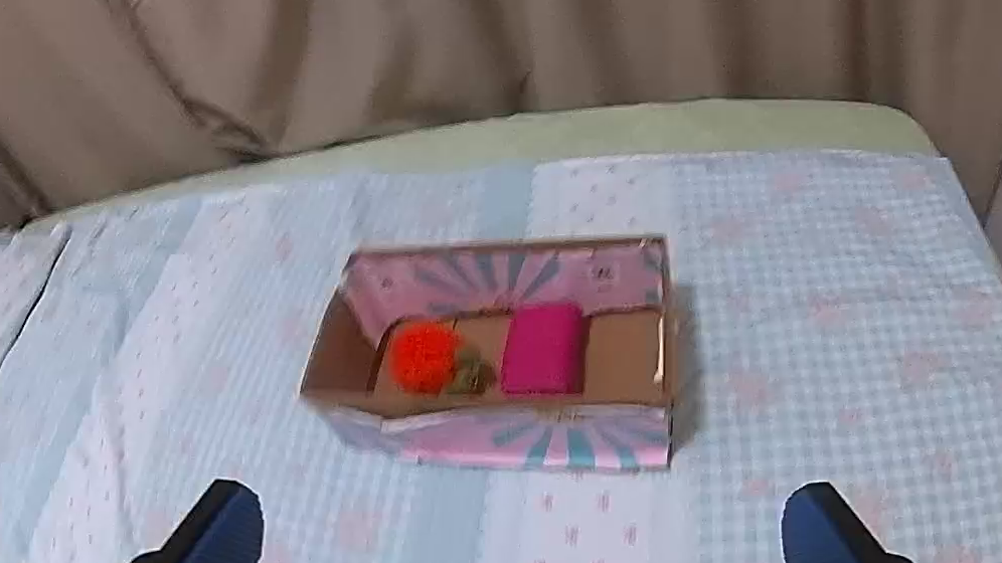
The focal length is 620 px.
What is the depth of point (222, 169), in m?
1.047
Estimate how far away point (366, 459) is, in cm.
57.9
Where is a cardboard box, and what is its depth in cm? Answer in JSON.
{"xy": [620, 423], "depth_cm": 46.5}
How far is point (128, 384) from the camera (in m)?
0.719
